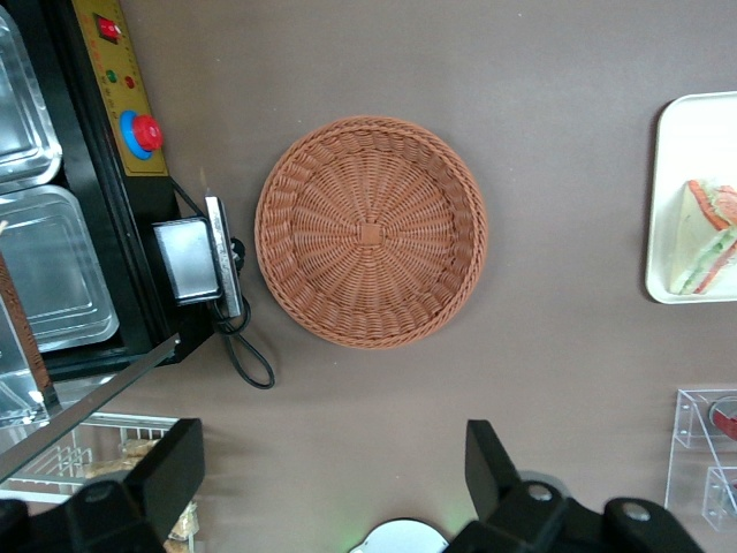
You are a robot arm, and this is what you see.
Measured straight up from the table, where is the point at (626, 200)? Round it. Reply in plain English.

It's 0.00 m up.

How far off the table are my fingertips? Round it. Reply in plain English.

The drop is 0.47 m.

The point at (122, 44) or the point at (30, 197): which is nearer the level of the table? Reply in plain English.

It's the point at (122, 44).

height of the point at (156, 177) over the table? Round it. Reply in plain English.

It's 0.04 m up.

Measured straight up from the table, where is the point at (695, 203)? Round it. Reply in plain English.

It's 0.03 m up.

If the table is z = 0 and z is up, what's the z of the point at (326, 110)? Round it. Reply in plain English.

It's 0.00 m up.

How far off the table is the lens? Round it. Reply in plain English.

It's 0.61 m up.

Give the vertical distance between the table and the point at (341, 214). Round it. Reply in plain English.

Its height is 0.02 m.

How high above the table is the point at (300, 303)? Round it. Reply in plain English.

It's 0.05 m up.

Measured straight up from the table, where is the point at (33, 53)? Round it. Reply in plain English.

It's 0.14 m up.

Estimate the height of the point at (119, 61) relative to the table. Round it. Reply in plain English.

Its height is 0.06 m.

